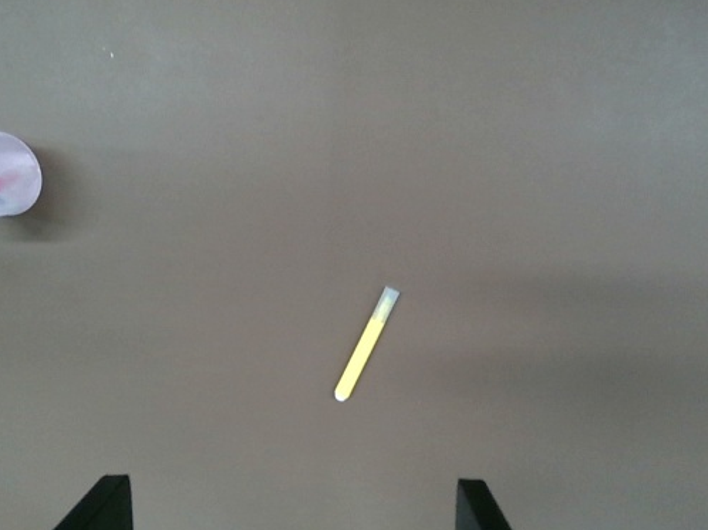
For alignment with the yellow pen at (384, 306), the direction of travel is right.
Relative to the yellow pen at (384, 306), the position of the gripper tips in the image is lower.
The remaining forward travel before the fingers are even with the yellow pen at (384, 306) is 399 millimetres.
